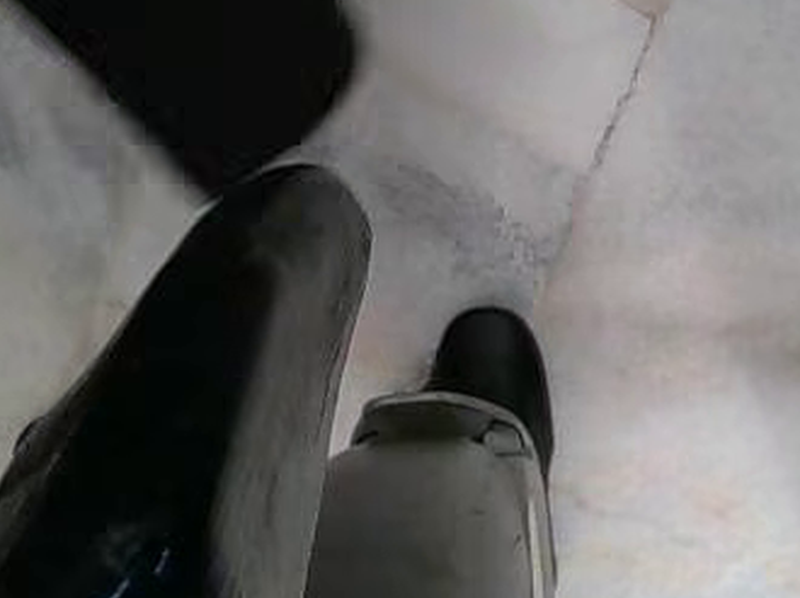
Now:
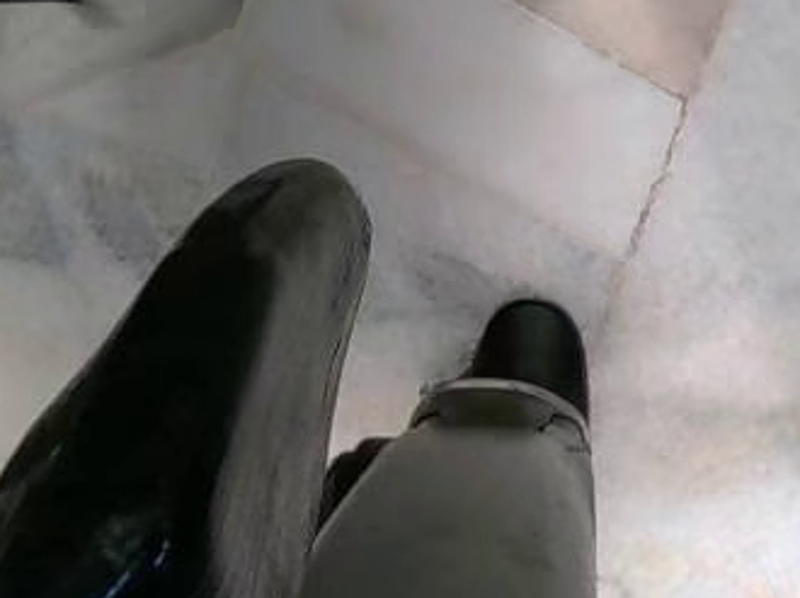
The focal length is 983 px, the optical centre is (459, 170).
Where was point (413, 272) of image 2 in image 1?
[378, 182]
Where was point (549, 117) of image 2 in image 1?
[519, 31]
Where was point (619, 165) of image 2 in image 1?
[587, 81]
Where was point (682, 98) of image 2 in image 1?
[651, 16]
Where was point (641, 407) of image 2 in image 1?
[601, 320]
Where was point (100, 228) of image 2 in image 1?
[64, 132]
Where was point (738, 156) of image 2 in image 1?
[704, 75]
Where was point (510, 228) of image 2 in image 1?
[477, 141]
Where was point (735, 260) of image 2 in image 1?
[698, 177]
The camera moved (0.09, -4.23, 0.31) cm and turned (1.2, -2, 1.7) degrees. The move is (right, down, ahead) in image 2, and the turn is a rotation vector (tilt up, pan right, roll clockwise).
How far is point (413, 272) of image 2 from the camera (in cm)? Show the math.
Match in image 1: (378, 182)
Lens distortion: small
Without the rotation = (378, 182) rotated by (-1.2, 2, -1.7) degrees = (413, 204)
Parallax in y = 204 − 272 = -68 px
Pixels from centre = 204 − 170 = 34 px
Depth = (focal length × move down − pixels from centre × move ahead) ÷ parallax = (983 × (-4.23) − 34 × 0.31) ÷ (-68) = (-4158.09 − 10.54) ÷ (-68) = -4168.63 ÷ (-68) = 61.3 cm
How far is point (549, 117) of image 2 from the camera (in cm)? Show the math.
Match in image 1: (519, 31)
Lens distortion: small
Without the rotation = (519, 31) rotated by (-1.2, 2, -1.7) degrees = (549, 49)
Parallax in y = 49 − 117 = -68 px
Pixels from centre = 49 − 170 = -121 px
Depth = (focal length × move down − pixels from centre × move ahead) ÷ parallax = (983 × (-4.23) − (-121) × 0.31) ÷ (-68) = (-4158.09 − (-37.51)) ÷ (-68) = -4120.58 ÷ (-68) = 60.6 cm
